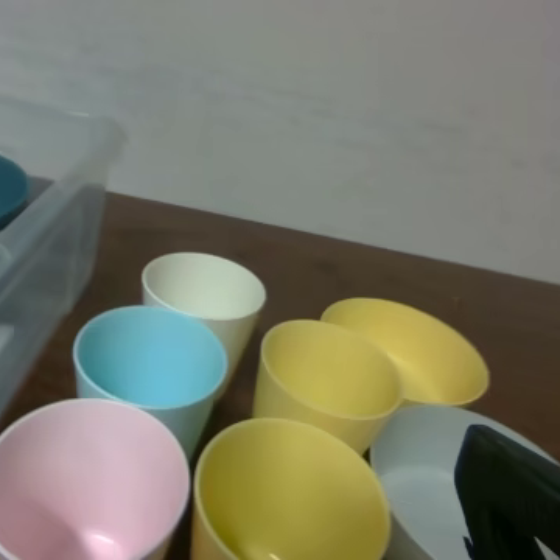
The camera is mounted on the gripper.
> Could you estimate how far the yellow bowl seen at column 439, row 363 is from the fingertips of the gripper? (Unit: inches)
13.7 inches
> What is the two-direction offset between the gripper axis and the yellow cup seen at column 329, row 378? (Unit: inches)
right 2.9 inches, then down 4.5 inches
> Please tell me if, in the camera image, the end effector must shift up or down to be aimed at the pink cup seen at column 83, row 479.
down
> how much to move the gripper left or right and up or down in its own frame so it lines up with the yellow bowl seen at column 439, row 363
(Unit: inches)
right 7.0 inches, then down 6.0 inches
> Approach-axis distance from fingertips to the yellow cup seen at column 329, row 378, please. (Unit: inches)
7.3 inches
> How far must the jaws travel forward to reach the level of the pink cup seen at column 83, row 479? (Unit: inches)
4.0 inches
